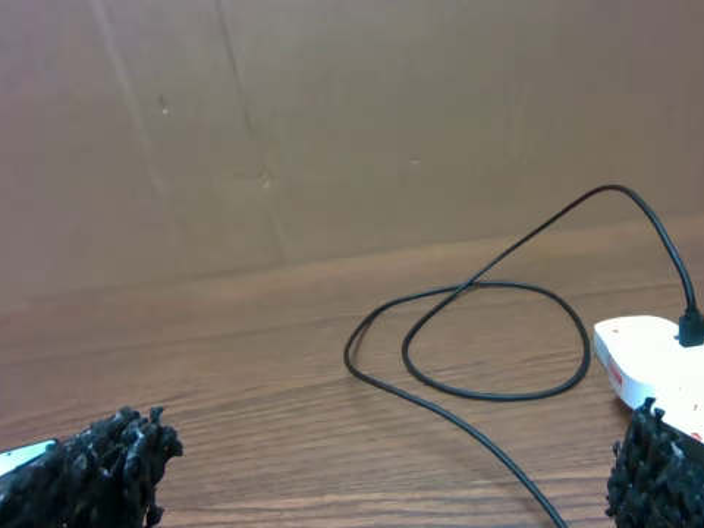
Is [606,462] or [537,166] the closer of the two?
[606,462]

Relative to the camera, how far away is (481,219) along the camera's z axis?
617 mm

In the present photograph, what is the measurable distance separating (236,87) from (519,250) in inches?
15.47

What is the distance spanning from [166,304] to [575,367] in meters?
0.485

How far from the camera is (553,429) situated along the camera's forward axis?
313 millimetres

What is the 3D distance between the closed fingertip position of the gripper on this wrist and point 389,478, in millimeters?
239

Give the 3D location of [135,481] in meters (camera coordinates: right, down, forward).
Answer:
(-0.039, 0.039, 0.089)

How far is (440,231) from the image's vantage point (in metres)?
0.627

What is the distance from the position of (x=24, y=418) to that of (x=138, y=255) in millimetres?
271

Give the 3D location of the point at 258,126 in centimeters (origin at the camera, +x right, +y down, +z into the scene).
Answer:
(-11.2, -16.8, 59.4)

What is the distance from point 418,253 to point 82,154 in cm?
44.4

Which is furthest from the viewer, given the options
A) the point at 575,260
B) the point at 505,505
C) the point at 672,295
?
the point at 575,260

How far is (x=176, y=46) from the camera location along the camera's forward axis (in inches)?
22.23

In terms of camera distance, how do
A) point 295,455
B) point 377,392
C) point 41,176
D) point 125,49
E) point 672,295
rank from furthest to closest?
point 41,176, point 125,49, point 672,295, point 377,392, point 295,455

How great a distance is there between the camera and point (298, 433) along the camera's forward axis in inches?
14.35

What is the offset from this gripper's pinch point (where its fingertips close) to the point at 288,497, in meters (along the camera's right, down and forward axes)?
(-0.049, 0.117, 0.218)

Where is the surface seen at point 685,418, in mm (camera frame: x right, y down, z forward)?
(194, 90, 259)

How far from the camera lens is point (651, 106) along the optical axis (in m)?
0.541

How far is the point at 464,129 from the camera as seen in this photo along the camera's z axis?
1.876 feet

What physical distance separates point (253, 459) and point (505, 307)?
267mm

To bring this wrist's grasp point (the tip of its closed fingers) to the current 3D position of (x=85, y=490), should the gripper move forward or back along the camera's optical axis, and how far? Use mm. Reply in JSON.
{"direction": "back", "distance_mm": 18}

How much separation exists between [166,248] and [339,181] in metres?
0.259

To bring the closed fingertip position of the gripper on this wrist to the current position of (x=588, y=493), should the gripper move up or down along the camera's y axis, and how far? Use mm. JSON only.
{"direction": "down", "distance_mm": 100}

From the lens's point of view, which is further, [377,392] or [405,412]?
[377,392]

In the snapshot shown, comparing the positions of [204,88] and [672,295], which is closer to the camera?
[672,295]

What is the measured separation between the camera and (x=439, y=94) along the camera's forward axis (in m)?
0.558

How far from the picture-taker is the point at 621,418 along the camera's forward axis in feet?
1.010
